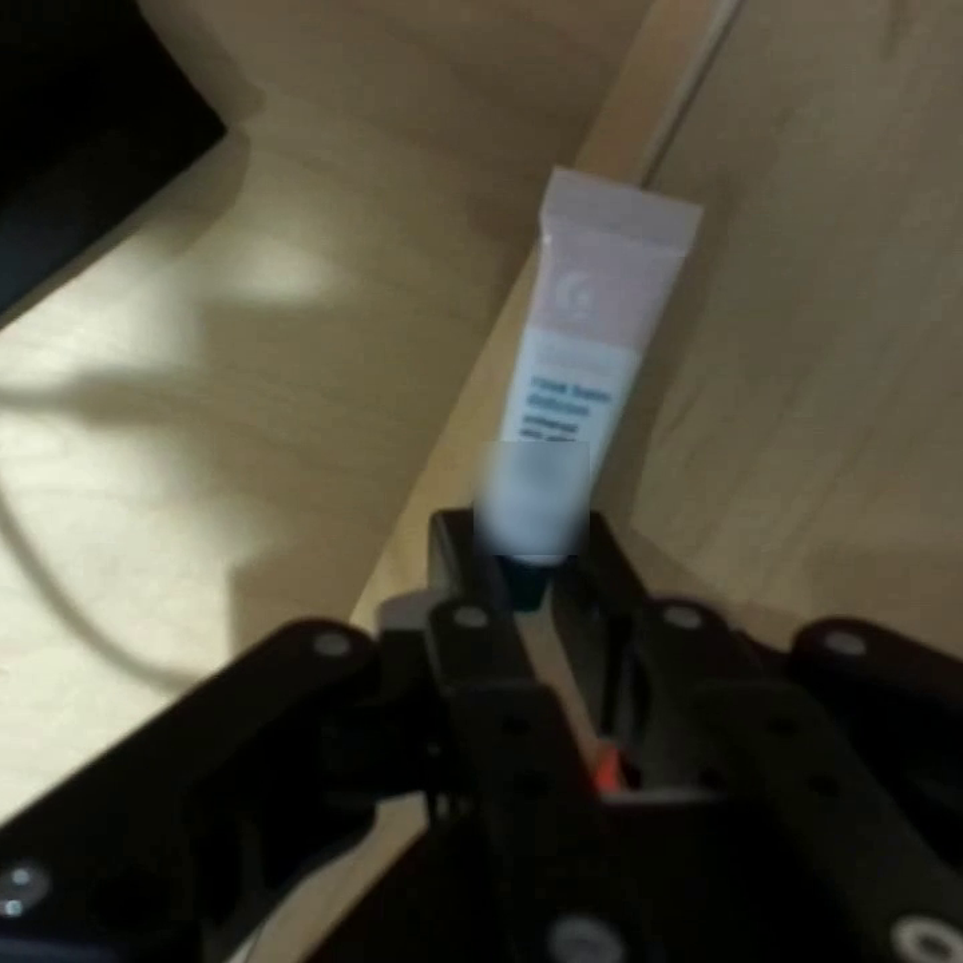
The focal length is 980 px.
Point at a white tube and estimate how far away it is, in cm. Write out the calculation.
Location: (591, 308)
Edges: (517, 560), (629, 186)
Apparent size = √((629 − 517)² + (560 − 186)²) = 390 px
Real size ≈ 5.8 cm
Distance = focal length × real size ÷ apparent size = 980 × 5.8 ÷ 390 = 14.6 cm
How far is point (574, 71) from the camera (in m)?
0.217
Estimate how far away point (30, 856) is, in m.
0.085
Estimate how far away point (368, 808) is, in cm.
12.4
